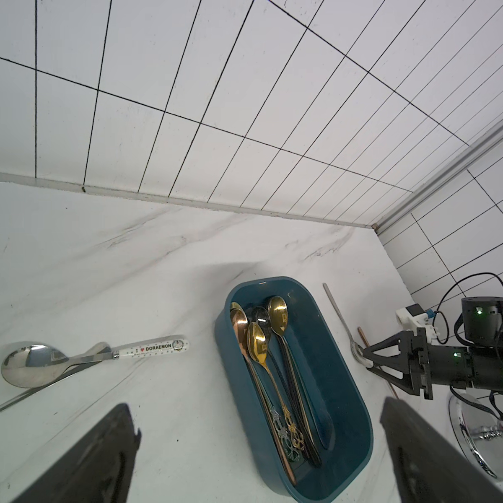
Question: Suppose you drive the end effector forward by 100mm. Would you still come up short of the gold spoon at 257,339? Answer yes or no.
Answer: yes

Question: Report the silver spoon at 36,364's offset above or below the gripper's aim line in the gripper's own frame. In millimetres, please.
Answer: The TCP, moving up or down in gripper coordinates to center on the silver spoon at 36,364, needs to go 125mm down.

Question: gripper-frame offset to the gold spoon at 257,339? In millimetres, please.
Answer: Using the gripper's own axes, the move from the fingertips to the gold spoon at 257,339 is 6mm to the right, 193mm down and 240mm forward.

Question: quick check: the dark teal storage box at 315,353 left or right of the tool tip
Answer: Right, that's it.

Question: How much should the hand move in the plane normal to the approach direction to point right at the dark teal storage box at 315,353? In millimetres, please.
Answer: Move the gripper 95mm to the right and 234mm down.

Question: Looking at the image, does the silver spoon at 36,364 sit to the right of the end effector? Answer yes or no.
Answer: no

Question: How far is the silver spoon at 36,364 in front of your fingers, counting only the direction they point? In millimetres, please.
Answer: I'd say 136mm.

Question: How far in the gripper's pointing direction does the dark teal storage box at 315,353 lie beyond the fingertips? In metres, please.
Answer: Approx. 0.256m.

